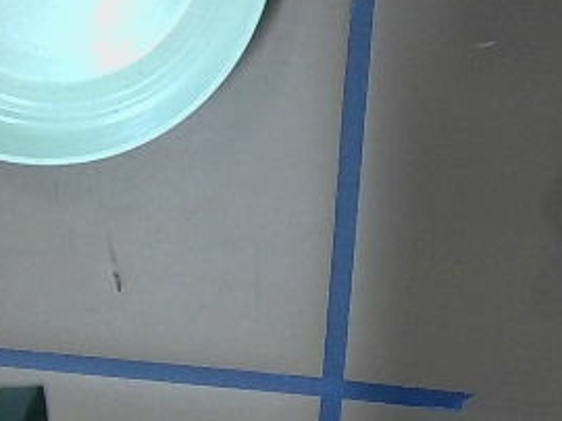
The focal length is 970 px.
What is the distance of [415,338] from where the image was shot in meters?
0.438

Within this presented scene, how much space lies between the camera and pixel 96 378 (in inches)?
18.16

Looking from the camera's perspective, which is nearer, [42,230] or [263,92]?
[263,92]

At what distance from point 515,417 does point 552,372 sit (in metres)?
0.028

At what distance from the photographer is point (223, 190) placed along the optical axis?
423 mm

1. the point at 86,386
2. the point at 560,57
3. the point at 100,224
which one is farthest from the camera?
the point at 86,386

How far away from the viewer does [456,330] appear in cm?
43.5

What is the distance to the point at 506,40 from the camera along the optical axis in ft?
1.280

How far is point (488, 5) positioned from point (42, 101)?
0.615 ft

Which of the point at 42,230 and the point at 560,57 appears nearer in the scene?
the point at 560,57

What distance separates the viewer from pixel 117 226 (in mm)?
434

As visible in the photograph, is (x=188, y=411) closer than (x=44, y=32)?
No

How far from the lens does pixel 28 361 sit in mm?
462

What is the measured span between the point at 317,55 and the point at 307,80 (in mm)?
11

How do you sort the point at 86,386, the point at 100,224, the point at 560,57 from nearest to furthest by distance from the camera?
the point at 560,57 < the point at 100,224 < the point at 86,386

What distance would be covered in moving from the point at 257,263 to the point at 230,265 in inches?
0.48

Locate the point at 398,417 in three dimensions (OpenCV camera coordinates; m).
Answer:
(0.054, 0.095, 0.452)

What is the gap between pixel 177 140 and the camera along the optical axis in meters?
0.418

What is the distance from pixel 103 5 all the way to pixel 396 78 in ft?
0.408

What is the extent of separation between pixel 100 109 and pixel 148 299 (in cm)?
9.3

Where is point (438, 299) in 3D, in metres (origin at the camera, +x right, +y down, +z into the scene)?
(0.069, 0.039, 0.430)

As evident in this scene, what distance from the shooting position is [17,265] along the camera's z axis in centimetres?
44.5

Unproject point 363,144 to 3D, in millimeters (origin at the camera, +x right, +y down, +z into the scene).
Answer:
(35, -28, 410)
